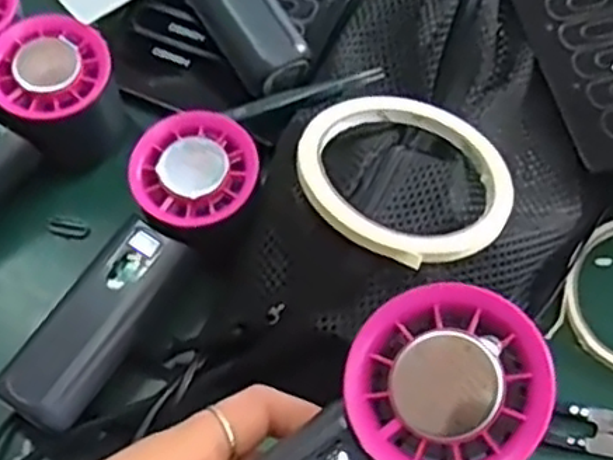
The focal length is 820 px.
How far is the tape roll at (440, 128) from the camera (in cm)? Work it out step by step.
Edges: (298, 182), (513, 182)
Physical size ≈ 9.4 cm
Size in the image = 513 − 298 = 215 px
Depth = focal length × physical size / size in the image = 820 × 9.4 / 215 = 35.9 cm
